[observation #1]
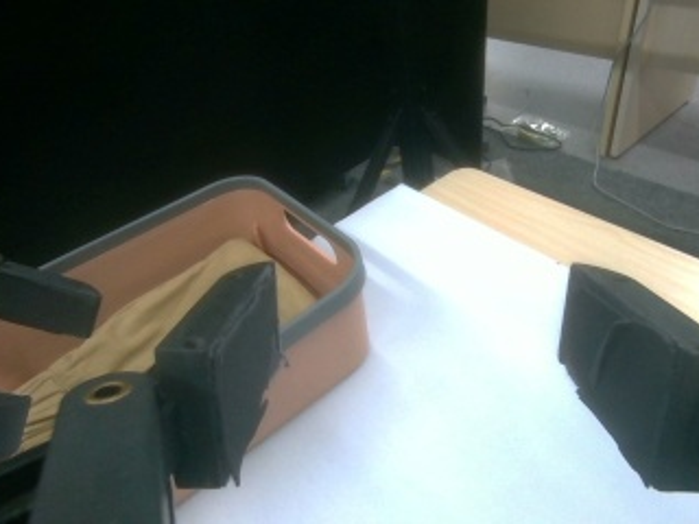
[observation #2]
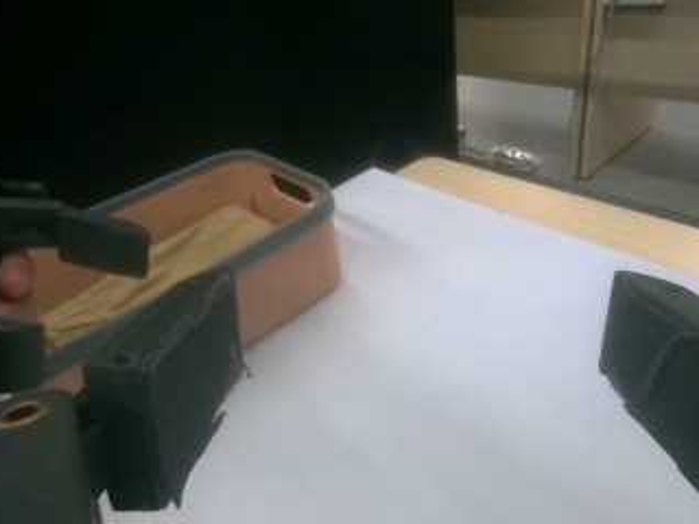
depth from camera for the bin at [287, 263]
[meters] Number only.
0.37
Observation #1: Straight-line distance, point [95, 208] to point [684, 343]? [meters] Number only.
1.20
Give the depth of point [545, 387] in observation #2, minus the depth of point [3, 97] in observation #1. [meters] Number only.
-0.58
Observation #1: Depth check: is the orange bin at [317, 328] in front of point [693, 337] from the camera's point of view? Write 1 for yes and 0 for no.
0
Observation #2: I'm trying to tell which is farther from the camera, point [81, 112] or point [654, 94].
point [654, 94]
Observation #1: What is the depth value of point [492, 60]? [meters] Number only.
2.48
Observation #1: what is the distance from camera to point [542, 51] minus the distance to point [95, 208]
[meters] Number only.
1.34
